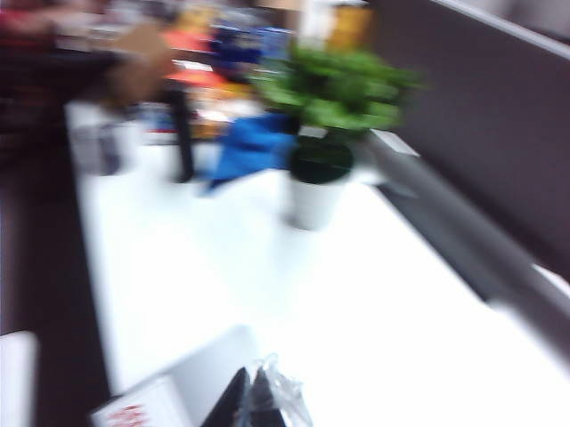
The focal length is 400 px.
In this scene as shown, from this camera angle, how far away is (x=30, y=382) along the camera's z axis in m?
0.579

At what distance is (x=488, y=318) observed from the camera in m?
0.658

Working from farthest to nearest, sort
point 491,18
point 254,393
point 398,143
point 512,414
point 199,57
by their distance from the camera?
1. point 199,57
2. point 398,143
3. point 491,18
4. point 512,414
5. point 254,393

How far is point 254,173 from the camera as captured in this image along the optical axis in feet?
3.068

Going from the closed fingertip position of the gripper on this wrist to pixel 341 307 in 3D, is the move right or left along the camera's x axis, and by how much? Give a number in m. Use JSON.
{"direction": "right", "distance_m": 0.094}

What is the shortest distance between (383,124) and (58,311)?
59.6 cm

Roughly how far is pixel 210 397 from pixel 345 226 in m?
0.406

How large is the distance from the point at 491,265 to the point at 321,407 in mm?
405

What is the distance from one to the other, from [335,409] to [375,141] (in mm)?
670

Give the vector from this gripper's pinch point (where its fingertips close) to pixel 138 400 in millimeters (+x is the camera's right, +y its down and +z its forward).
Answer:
(-196, 217, 453)

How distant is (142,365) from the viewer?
0.600m

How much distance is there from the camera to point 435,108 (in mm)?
833

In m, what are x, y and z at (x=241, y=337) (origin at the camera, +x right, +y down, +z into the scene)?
(-0.073, 0.189, 0.609)

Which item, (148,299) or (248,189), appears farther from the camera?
(248,189)

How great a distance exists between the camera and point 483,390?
0.573m

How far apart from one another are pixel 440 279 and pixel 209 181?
517 mm

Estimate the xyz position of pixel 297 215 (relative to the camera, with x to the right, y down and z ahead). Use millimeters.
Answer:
(13, 7, 785)

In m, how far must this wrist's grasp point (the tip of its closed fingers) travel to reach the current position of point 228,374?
0.518

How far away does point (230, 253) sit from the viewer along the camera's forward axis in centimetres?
75.9

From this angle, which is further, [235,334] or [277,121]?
[277,121]

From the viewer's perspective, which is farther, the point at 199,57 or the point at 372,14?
the point at 199,57

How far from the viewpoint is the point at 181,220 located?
0.827m

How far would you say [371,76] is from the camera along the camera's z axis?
587 mm

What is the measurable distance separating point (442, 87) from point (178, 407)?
28.34 inches

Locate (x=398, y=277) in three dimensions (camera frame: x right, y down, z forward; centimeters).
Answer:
(19.2, 11.5, 71.9)

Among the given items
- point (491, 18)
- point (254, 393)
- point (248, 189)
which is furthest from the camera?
point (248, 189)

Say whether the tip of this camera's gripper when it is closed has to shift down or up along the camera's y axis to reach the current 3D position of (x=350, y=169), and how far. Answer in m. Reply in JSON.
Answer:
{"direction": "up", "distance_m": 0.114}
